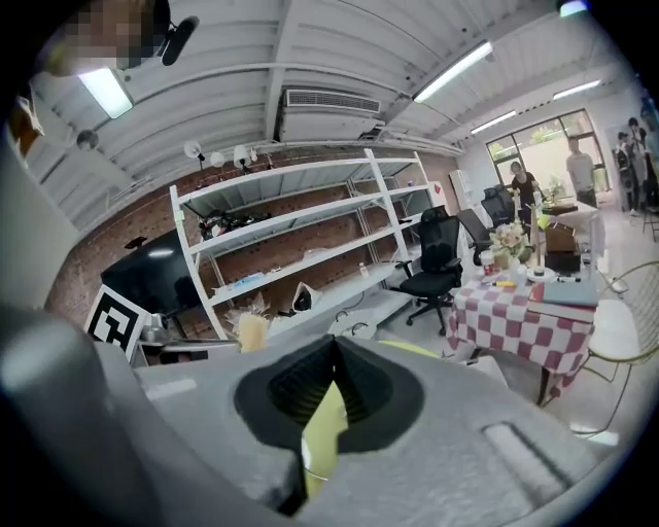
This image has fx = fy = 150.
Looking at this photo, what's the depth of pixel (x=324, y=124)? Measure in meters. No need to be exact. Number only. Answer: 1.63
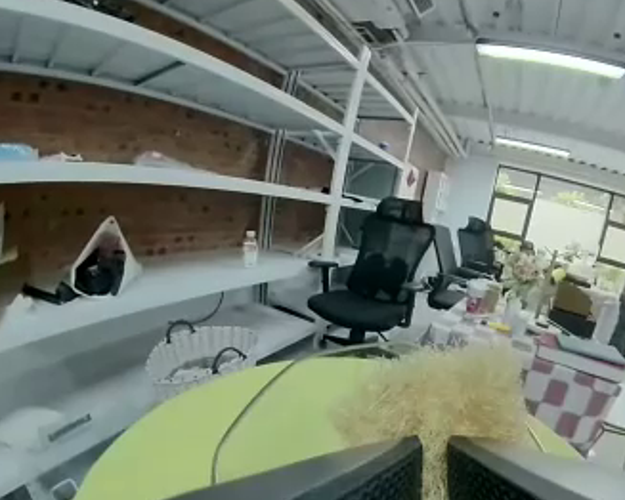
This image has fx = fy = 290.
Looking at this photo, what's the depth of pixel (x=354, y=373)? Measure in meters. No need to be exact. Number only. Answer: 0.46
